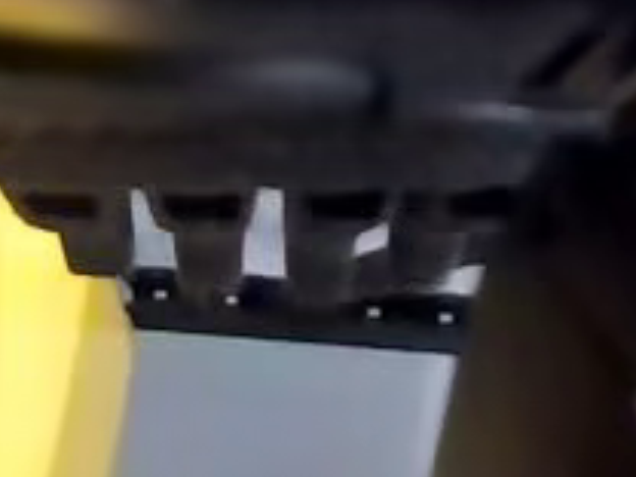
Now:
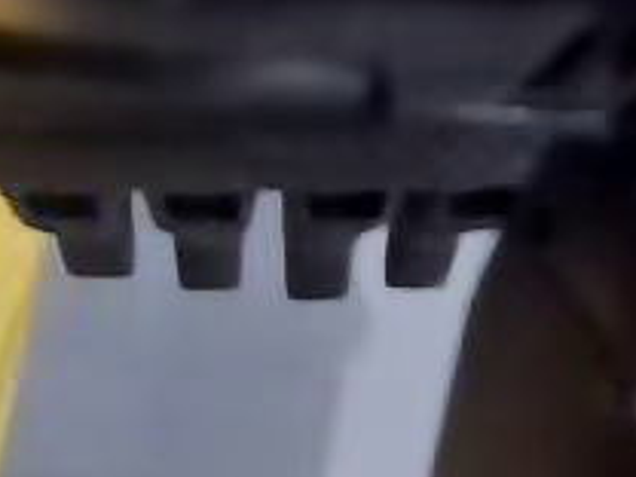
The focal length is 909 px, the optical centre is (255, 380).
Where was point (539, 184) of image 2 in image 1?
on the gripper
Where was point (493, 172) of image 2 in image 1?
on the gripper
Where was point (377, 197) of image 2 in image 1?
on the gripper
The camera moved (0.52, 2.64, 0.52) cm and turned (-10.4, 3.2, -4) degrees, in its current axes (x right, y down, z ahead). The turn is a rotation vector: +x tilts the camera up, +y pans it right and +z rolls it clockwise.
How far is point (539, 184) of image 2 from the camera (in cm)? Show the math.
Match in image 1: it moves with the camera, so can't triangulate
Depth ≈ 6.0 cm
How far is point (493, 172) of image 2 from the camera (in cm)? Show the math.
Match in image 1: it moves with the camera, so can't triangulate
Depth ≈ 6.6 cm
